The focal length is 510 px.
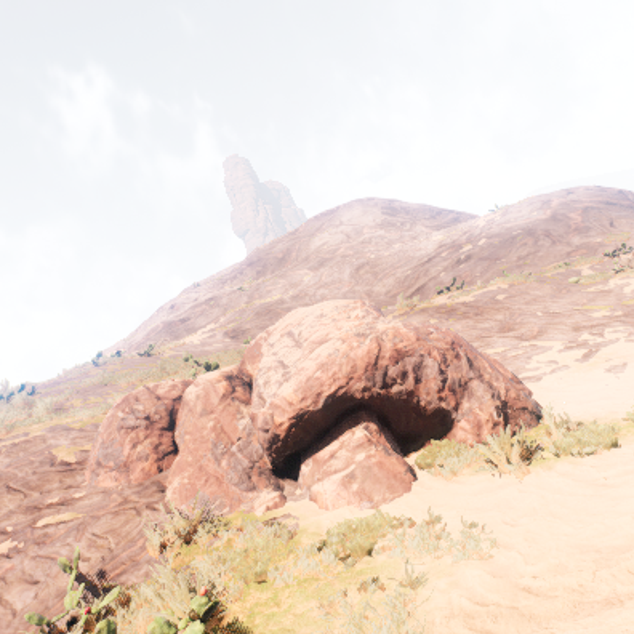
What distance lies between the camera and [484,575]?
3.29 meters

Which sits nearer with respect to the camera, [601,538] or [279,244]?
[601,538]

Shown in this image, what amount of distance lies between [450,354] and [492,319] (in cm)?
580

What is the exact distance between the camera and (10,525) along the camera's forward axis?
611 cm

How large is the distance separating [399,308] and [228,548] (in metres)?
9.83

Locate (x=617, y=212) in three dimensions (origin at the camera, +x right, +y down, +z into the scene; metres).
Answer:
(15.29, -5.34, 24.49)

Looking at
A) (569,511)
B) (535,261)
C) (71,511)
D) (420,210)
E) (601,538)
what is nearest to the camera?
(601,538)

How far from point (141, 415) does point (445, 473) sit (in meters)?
4.20

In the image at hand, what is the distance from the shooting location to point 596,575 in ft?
9.39

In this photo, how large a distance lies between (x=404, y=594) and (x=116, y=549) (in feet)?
10.8

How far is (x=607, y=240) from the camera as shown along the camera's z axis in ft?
67.7

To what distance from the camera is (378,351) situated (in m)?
5.96

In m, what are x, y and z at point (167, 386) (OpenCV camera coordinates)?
(-2.11, 0.97, 7.66)

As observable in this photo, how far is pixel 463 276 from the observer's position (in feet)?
75.5

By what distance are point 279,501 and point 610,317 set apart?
326 inches

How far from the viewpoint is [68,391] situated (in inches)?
540

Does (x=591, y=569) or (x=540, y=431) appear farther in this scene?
(x=540, y=431)

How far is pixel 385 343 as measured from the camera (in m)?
6.05

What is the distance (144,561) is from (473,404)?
3.72 m

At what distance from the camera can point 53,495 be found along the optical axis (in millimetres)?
6688

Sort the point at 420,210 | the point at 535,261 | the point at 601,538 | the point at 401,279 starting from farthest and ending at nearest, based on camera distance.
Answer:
the point at 420,210 → the point at 401,279 → the point at 535,261 → the point at 601,538

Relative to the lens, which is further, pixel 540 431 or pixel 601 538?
pixel 540 431

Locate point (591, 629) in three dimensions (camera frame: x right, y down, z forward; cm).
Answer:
(132, 149, 247)
